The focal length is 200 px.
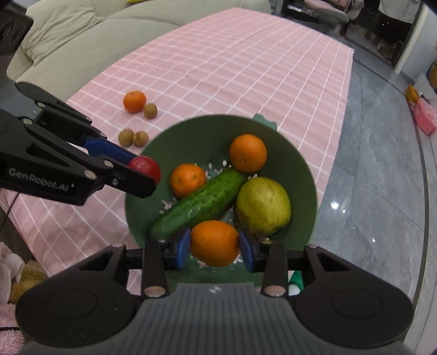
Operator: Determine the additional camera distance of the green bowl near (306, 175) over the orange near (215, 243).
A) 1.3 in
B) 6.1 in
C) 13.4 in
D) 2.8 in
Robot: D
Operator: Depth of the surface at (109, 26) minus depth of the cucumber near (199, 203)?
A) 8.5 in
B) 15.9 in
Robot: B
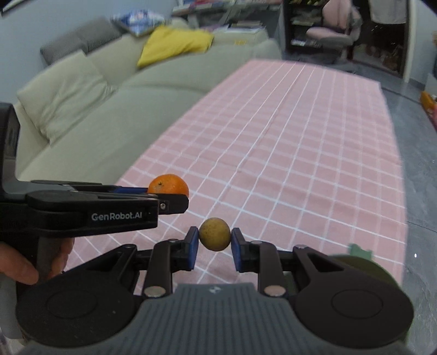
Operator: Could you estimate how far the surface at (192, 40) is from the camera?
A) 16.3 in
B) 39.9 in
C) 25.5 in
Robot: B
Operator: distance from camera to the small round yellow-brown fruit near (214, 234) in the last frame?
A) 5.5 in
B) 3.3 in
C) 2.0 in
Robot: A
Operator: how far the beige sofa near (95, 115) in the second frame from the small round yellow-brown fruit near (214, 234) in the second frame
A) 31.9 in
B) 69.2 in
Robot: A
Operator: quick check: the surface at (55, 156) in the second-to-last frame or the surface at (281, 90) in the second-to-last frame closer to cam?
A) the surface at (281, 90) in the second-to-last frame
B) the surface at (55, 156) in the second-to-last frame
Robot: B
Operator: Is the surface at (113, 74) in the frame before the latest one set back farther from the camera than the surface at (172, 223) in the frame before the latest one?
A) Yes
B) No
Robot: A
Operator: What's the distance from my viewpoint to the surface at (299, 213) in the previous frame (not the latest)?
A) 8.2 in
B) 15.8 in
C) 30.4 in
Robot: A
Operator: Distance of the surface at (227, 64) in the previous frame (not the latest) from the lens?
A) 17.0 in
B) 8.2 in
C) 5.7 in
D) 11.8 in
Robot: A
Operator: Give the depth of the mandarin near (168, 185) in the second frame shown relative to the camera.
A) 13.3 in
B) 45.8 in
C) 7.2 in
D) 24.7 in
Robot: C
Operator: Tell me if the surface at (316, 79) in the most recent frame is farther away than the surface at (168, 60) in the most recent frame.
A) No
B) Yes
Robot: A
